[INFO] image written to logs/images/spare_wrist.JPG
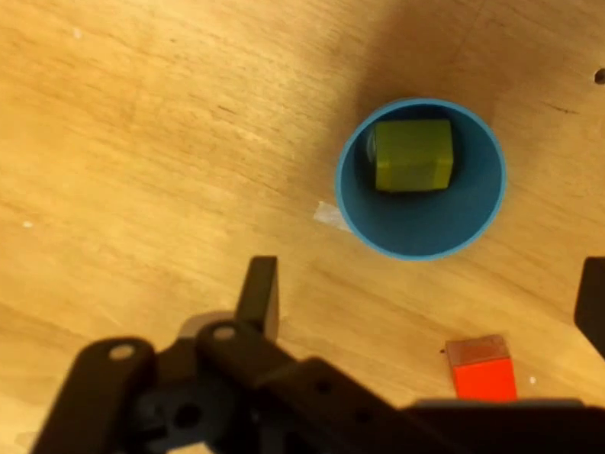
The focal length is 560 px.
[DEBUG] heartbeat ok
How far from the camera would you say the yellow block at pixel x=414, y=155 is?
12 inches
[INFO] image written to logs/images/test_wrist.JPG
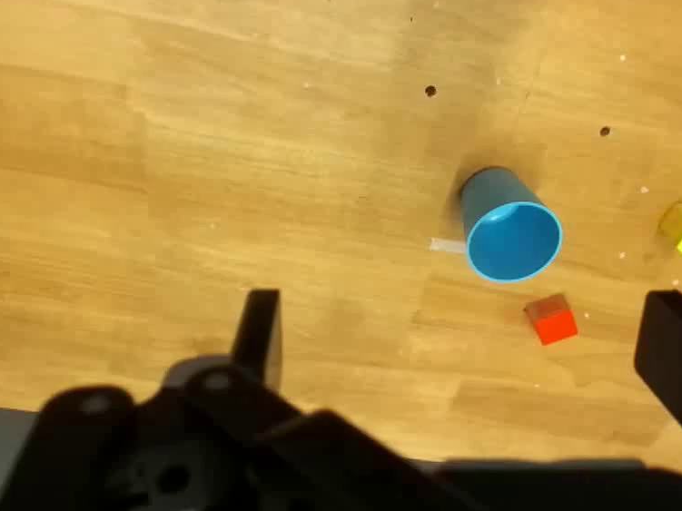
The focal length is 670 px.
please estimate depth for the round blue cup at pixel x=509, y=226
24 inches
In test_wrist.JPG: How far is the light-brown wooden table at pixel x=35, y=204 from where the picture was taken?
25 inches
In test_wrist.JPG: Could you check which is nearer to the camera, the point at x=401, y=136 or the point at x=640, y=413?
the point at x=401, y=136
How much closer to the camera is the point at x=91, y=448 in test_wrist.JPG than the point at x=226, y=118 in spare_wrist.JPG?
10 inches
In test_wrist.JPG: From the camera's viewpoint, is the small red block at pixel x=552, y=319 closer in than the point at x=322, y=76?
no
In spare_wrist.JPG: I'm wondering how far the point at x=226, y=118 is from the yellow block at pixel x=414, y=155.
5 inches
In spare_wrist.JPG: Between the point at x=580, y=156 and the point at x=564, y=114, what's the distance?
1 inch
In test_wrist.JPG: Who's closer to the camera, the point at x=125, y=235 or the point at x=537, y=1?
the point at x=537, y=1
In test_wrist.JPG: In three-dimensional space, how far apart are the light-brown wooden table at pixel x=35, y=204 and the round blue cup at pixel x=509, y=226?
17 inches
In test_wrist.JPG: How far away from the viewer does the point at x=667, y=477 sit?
4 inches
